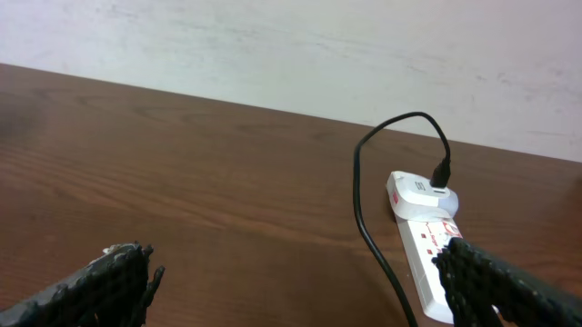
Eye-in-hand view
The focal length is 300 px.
If you measured from the camera, would pixel column 437, row 111 or pixel column 385, row 182 be closer? Answer in a sentence. Depth-wise, of pixel column 437, row 111 and pixel column 385, row 182, the nearer is pixel column 385, row 182.
If you measured from the camera, would pixel column 40, row 64 or pixel column 538, row 44 be closer? Answer in a sentence. Depth-wise, of pixel column 40, row 64 and pixel column 538, row 44, the nearer is pixel column 538, row 44.
If you measured from the camera, would pixel column 19, row 133 or pixel column 511, row 161 be closer? Answer in a sentence. Depth-wise, of pixel column 19, row 133 and pixel column 511, row 161, the nearer is pixel column 19, row 133.
Give the depth of pixel column 285, row 37 relative to the camera. Measure in m. Answer in a sentence. In this image, the depth of pixel column 285, row 37 is roughly 0.548 meters.
